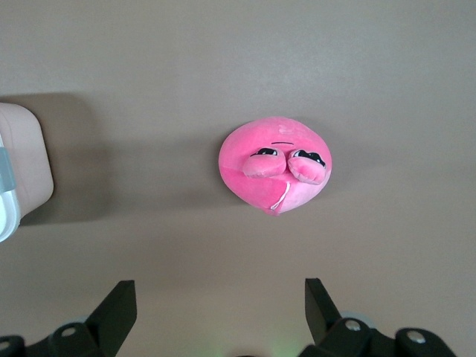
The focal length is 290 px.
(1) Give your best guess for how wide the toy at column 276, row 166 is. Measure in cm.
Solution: I'd say 16.1 centimeters.
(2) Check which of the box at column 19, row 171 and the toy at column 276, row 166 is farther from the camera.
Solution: The box, it's more distant.
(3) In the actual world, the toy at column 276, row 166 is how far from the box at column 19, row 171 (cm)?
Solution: Just about 40.0 centimeters.
